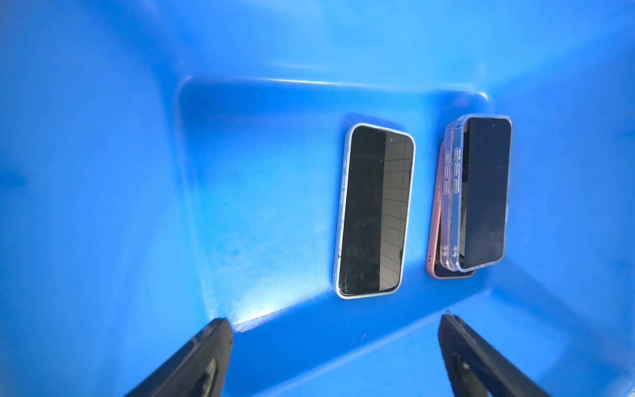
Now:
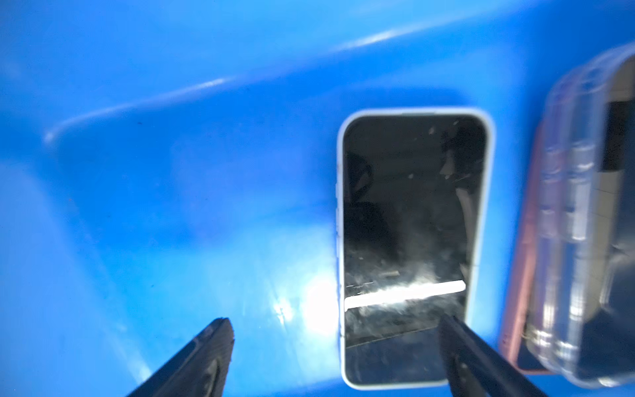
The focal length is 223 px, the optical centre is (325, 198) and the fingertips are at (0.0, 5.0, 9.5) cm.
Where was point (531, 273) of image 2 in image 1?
[440, 216]
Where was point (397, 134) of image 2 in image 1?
[376, 138]
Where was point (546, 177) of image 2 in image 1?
[446, 165]
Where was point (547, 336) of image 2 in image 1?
[448, 248]
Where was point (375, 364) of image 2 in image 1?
[356, 279]
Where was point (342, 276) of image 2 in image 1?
[343, 215]
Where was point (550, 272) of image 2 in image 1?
[448, 211]
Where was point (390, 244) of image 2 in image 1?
[369, 198]
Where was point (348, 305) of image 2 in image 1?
[344, 236]
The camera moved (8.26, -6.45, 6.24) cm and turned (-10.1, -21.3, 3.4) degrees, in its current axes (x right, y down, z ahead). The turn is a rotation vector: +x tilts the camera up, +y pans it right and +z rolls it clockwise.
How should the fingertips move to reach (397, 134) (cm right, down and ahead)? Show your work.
In image 1: (376, 138)
Lens distortion: small
With the camera's turn undone = (376, 138) rotated by (10.1, 21.3, -3.4) degrees = (479, 70)
Shift in x = 479 - 397 = 82 px
Pixels from centre = 479 - 325 = 154 px
Depth = (focal length * move right - pixels from centre * move ahead) / shift = (223 * 8.26 - 154 * 6.24) / 82 = (1841.98 - 960.96) / 82 = 881.02 / 82 = 10.7 cm
Right of the camera ≈ 3.4 cm
Down from the camera ≈ -2.8 cm
Offset = (right, down, depth) - fingertips = (3.4, -2.8, 10.7) - (0.0, 5.0, 9.5) = (3.4, -7.8, 1.2) cm
Between the fingers? no
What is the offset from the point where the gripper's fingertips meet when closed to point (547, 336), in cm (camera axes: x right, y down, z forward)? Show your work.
In image 1: (448, 248)
Lens distortion: small
With the camera's turn undone = (448, 248) rotated by (10.1, 21.3, -3.4) degrees = (589, 205)
Shift in y = 205 - 336 = -131 px
Pixels from centre = 205 - 198 = 7 px
Depth = (focal length * move down - pixels from centre * move ahead) / shift = (223 * (-6.45) - 7 * 6.24) / (-131) = (-1438.35 - 43.68) / (-131) = -1482.03 / (-131) = 11.3 cm
Right of the camera ≈ 11.3 cm
Down from the camera ≈ 6.6 cm
Offset = (right, down, depth) - fingertips = (11.3, 6.6, 11.3) - (0.0, 5.0, 9.5) = (11.3, 1.6, 1.8) cm
Between the fingers? no
